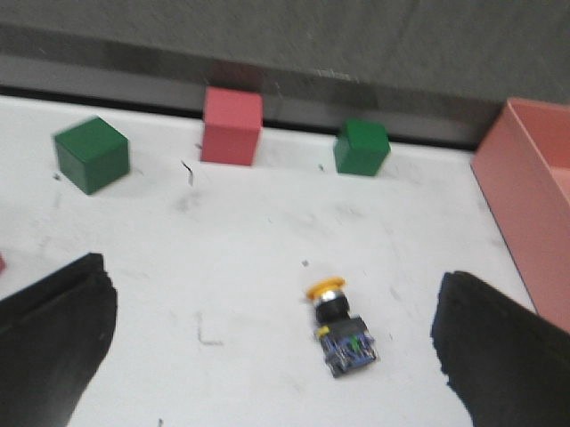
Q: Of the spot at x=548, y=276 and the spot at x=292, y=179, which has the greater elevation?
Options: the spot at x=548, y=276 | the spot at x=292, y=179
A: the spot at x=548, y=276
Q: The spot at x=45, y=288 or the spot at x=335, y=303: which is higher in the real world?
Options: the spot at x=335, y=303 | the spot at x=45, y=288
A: the spot at x=45, y=288
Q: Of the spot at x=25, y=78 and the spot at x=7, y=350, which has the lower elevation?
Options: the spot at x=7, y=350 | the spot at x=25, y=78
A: the spot at x=25, y=78
